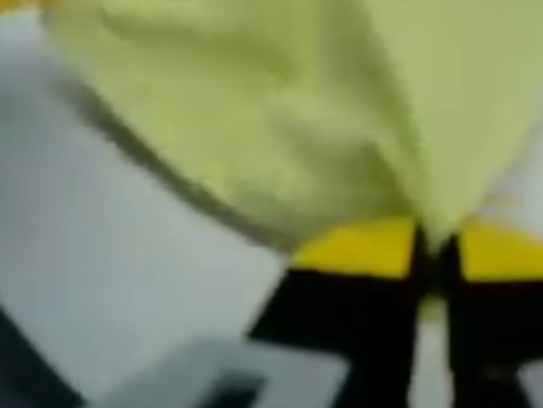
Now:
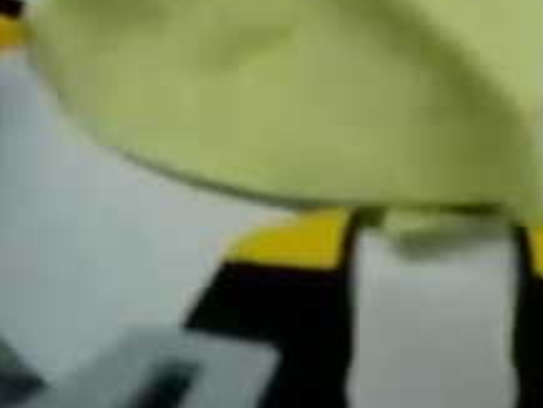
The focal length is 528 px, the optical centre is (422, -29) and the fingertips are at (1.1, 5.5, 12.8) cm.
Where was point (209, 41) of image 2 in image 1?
[227, 50]
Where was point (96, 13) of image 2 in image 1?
out of view
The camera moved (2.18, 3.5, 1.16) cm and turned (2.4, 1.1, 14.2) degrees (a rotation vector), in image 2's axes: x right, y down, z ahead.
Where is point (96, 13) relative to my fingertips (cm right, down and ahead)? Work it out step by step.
Match in image 1: out of view, so can't triangulate
Estimated depth ≈ 21.3 cm
Right of the camera ≈ -15.3 cm
Down from the camera ≈ 2.0 cm
From the fingertips = (right, down, depth) - fingertips = (-15.3, 2.0, 21.3) - (1.1, 5.5, 12.8) = (-16.4, -3.5, 8.5) cm
Between the fingers? no
